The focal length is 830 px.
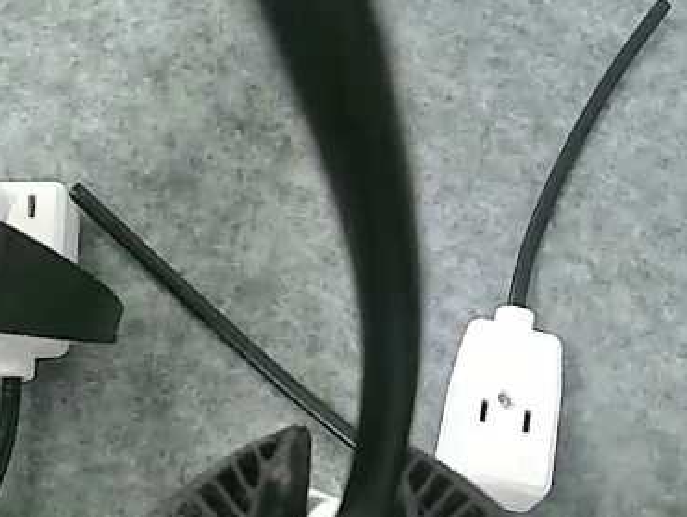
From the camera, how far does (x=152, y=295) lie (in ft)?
0.84

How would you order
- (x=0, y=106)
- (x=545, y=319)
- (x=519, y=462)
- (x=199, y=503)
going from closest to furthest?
(x=199, y=503), (x=519, y=462), (x=545, y=319), (x=0, y=106)

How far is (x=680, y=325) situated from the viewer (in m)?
0.26

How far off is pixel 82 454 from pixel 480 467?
0.11 m

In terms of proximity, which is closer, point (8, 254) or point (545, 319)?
point (8, 254)

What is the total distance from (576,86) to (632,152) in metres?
0.03

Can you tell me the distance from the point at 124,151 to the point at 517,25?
14.2cm

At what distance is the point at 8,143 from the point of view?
277 millimetres

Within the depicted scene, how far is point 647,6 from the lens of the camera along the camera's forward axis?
0.997 ft

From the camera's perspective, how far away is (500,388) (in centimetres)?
22.5

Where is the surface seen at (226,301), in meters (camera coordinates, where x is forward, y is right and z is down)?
(0.256, -0.035, 0.013)

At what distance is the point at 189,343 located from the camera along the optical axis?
251 millimetres

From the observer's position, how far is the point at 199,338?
252 millimetres

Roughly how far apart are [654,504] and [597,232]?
0.287 ft

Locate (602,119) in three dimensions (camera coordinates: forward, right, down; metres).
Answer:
(0.285, 0.089, -0.047)

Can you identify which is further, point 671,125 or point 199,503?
point 671,125

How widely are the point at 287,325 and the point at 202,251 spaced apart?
3.6 centimetres

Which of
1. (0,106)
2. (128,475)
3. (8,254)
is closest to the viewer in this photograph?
(8,254)

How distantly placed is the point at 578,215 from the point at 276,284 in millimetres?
100

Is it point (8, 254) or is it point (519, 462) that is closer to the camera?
point (8, 254)

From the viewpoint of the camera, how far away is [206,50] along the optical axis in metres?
0.29

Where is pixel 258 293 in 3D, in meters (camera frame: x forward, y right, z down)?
(0.257, -0.026, 0.011)

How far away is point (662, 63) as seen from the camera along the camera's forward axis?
295mm
